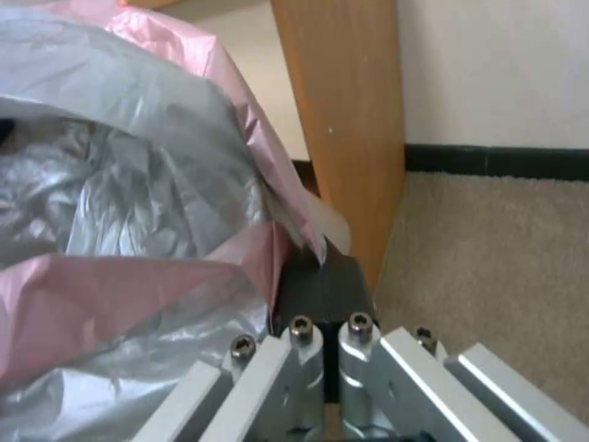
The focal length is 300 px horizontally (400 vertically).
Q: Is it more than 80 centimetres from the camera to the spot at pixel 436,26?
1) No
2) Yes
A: 1)
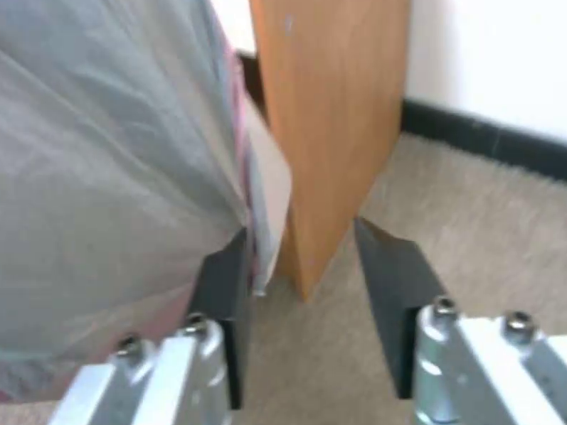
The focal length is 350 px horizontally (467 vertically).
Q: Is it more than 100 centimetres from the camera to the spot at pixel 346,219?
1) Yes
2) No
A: 2)
